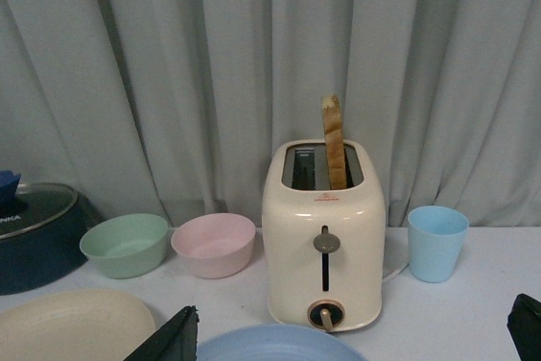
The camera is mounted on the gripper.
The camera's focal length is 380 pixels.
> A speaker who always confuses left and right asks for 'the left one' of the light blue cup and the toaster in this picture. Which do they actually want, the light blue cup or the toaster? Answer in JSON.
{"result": "the light blue cup"}
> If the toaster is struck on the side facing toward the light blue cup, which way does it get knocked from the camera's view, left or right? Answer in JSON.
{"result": "left"}
